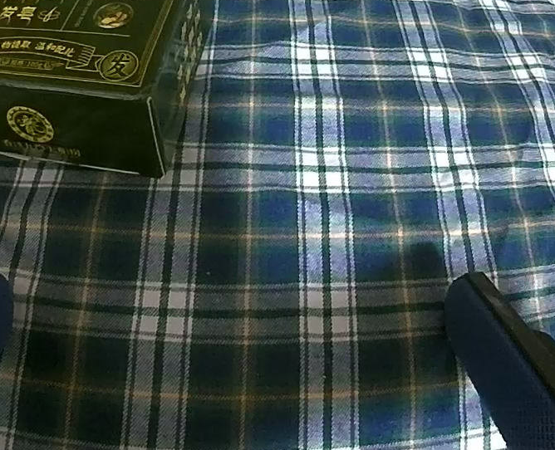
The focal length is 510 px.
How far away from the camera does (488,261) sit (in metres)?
0.127

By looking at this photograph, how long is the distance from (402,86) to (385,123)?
1.6 centimetres

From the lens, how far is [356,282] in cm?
12.3

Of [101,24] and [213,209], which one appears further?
[213,209]

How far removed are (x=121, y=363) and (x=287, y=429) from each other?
39 millimetres

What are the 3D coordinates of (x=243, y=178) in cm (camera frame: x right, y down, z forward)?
(-0.9, -1.2, 13.2)

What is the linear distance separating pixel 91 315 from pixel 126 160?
3.9 centimetres

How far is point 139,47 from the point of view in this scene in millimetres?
105

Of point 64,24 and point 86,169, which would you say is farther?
point 86,169

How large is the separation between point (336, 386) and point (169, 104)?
76mm

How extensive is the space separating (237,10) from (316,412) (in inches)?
4.96

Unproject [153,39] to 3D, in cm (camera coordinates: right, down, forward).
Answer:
(-2.8, -4.1, 10.7)

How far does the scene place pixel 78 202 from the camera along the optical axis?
4.92 inches

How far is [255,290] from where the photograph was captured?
4.73 inches

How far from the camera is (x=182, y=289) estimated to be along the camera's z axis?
11.8cm

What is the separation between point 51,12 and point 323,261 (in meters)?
0.091

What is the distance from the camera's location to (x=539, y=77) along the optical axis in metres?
0.157

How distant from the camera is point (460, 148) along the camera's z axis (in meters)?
0.142

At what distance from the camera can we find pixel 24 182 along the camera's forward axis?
126 mm

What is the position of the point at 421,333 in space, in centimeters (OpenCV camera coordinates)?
(3.5, 2.7, 11.8)

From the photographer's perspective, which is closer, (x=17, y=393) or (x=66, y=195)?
(x=17, y=393)
